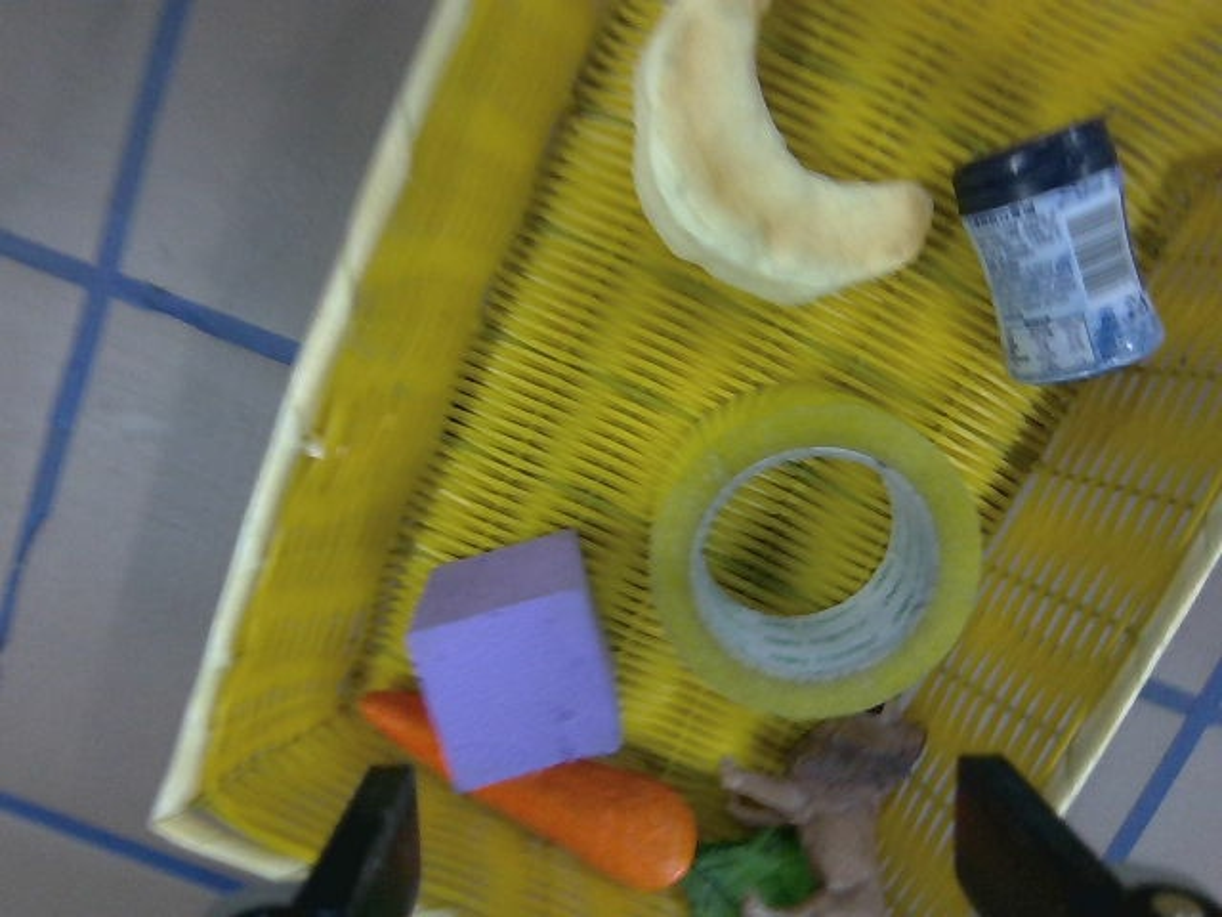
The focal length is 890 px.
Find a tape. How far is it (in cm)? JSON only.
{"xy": [842, 660], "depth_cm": 31.2}
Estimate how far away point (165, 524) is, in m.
0.363
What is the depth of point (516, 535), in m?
0.346
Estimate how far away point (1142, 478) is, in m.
0.303
